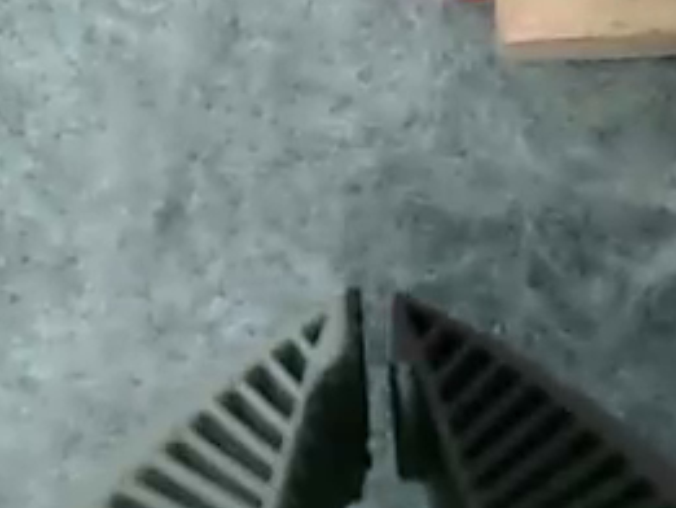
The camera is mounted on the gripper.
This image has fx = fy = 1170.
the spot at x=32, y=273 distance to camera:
15.3 centimetres
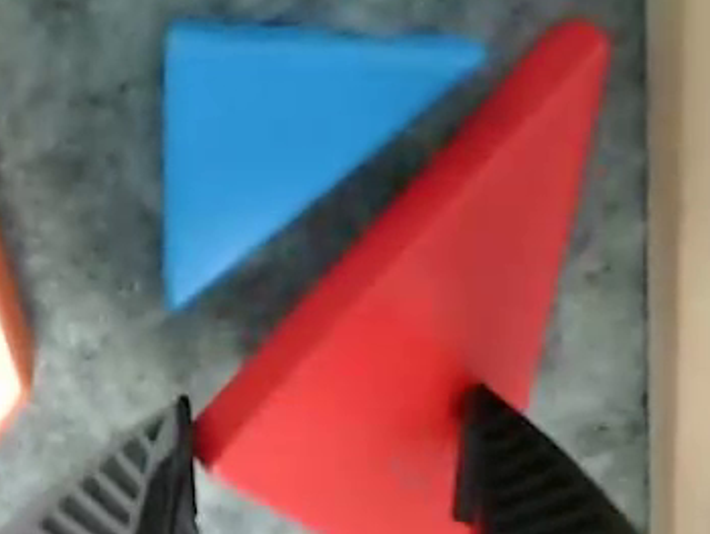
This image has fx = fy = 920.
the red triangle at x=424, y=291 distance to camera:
13.3 centimetres
